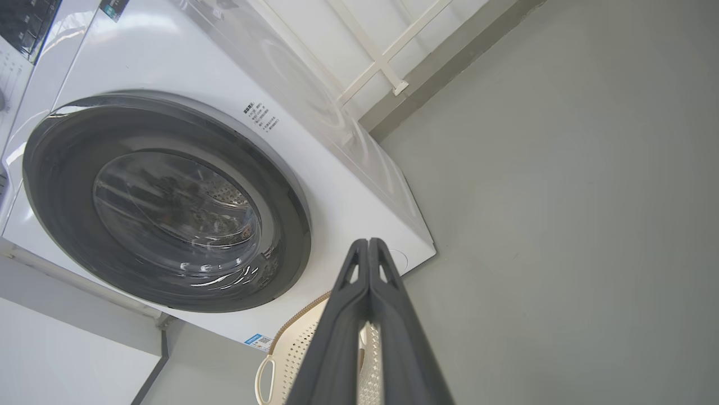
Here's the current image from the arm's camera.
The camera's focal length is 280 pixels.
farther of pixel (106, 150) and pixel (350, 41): pixel (350, 41)
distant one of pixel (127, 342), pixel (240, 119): pixel (127, 342)
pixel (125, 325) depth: 151.3 centimeters
